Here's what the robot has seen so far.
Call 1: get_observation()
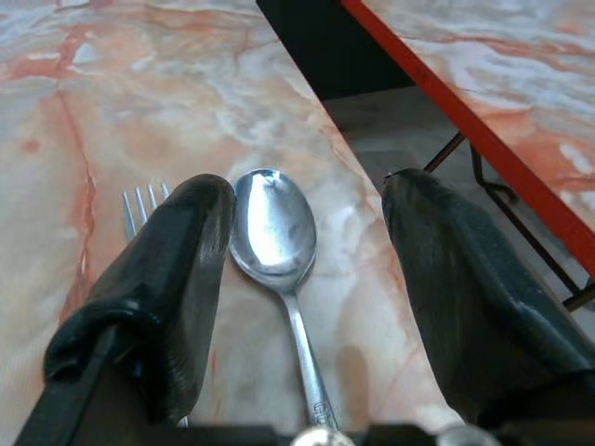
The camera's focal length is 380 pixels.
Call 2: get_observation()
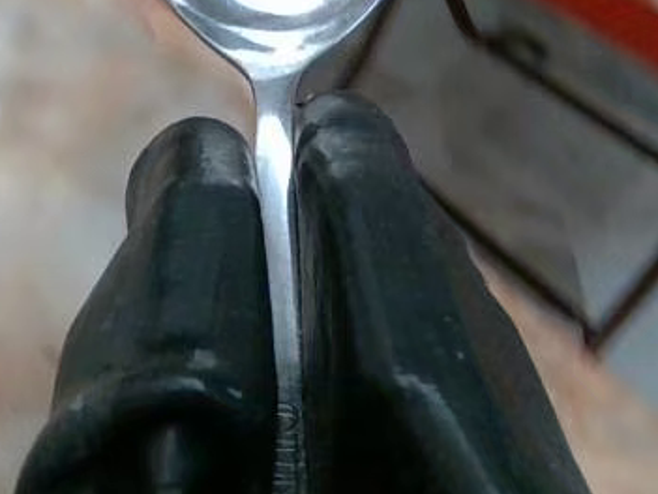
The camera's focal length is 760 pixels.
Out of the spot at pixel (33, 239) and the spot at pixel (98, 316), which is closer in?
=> spot at pixel (98, 316)
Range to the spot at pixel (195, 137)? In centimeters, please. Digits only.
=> 9.4
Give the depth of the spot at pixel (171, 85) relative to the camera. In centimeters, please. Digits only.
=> 18.2
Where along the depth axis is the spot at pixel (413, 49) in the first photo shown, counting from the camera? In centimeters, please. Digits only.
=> 29.0
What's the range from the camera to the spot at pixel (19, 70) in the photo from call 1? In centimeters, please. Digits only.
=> 29.0
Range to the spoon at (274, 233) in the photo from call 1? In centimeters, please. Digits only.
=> 16.7
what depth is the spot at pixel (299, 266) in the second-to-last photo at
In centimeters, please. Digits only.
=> 16.5
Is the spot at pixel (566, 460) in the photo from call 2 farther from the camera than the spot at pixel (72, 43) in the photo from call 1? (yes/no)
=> No
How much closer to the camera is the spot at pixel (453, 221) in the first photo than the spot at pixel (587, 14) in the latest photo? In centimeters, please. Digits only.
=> 13.6
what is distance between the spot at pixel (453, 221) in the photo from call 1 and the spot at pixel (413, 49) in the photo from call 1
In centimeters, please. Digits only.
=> 26.6
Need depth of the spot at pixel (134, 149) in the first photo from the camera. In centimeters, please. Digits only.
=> 22.6
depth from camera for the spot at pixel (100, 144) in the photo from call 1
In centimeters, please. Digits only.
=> 22.9
